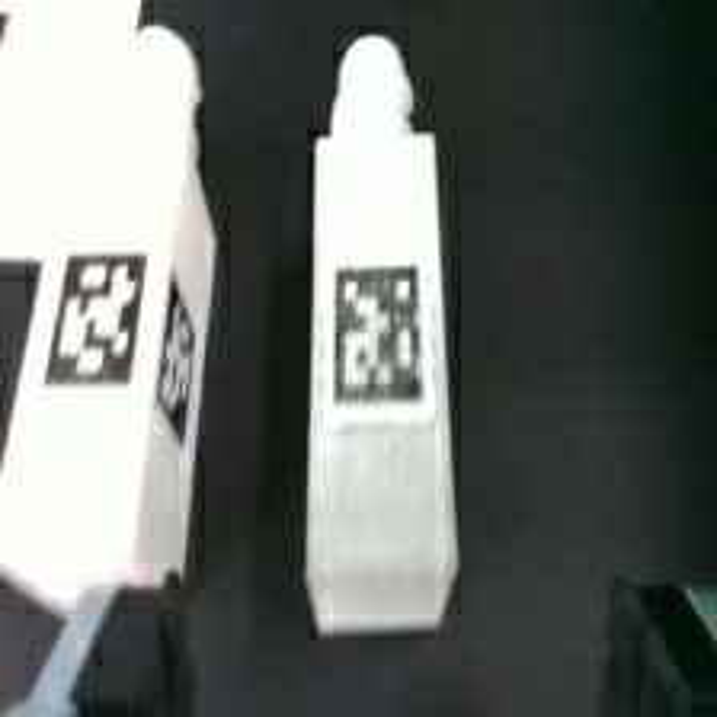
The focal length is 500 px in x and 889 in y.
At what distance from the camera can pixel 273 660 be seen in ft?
0.411

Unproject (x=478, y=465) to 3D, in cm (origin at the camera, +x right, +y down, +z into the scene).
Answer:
(3.1, 1.7, 13.8)

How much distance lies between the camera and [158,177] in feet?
0.419

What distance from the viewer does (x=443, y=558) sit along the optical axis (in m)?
0.103

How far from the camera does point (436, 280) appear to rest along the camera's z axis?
119mm

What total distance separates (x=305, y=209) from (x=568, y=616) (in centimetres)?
10.0

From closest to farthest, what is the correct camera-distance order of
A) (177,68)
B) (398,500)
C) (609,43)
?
(398,500)
(177,68)
(609,43)

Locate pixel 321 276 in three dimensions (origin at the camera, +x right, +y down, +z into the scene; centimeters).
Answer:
(-1.0, -1.0, 12.0)

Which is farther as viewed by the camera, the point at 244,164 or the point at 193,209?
the point at 244,164

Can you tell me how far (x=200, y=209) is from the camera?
143 mm

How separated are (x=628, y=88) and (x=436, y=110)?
6.6cm

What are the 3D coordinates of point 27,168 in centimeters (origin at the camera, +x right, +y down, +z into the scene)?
(-11.0, -3.4, 16.5)

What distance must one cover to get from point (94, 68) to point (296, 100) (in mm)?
71

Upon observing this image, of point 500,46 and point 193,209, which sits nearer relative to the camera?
point 193,209

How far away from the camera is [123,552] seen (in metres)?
0.105

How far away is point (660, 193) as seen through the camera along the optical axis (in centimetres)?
16.2

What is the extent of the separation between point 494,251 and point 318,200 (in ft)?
0.196

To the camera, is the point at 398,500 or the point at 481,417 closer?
the point at 398,500

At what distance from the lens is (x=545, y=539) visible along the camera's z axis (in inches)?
5.21

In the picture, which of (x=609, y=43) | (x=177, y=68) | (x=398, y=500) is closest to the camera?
(x=398, y=500)

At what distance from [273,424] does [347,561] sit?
4.6cm

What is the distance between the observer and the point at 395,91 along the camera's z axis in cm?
14.4

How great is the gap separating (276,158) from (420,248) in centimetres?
6.5
